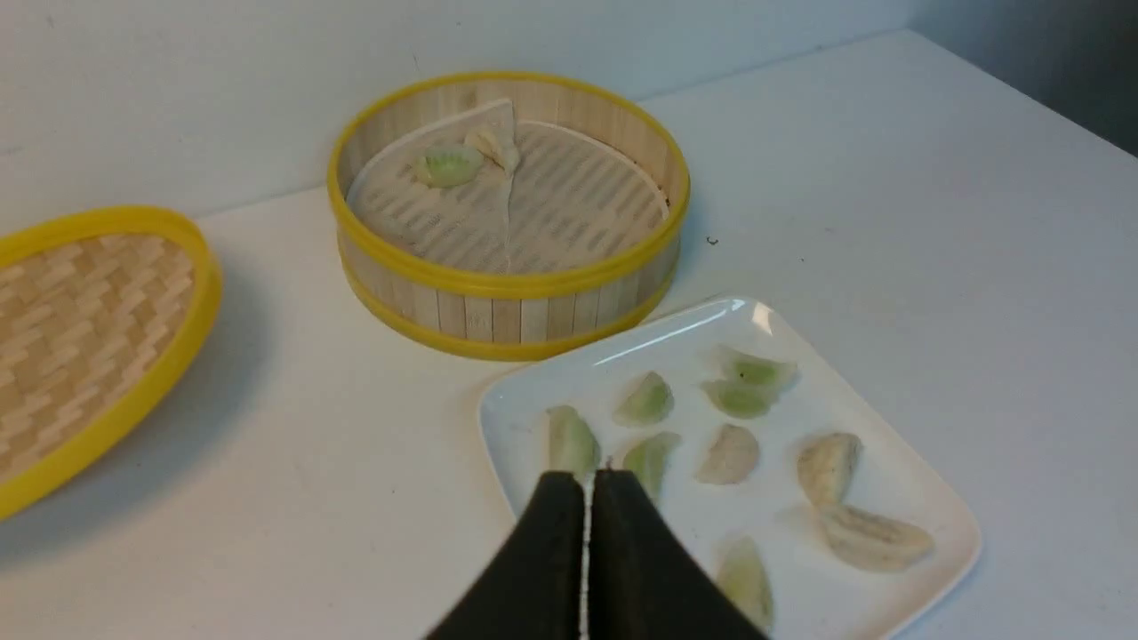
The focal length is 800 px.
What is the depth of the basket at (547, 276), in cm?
53.4
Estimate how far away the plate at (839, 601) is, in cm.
45.1
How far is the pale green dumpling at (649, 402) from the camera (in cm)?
52.9
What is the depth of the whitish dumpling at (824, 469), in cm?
48.6
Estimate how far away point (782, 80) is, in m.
0.816
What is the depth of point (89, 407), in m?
0.436
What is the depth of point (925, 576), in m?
0.435
